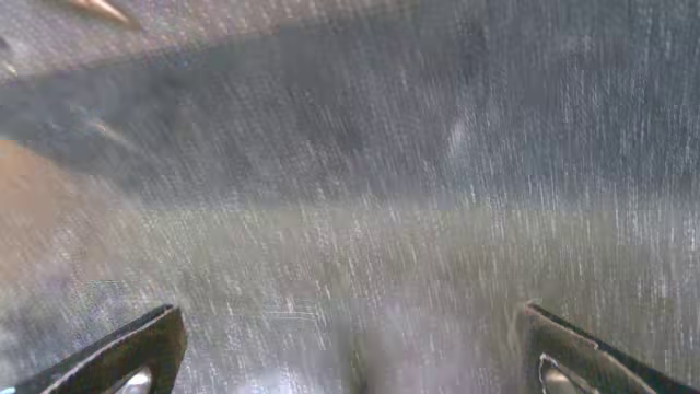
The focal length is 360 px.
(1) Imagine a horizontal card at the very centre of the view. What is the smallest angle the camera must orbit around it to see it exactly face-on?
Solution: roughly 35°
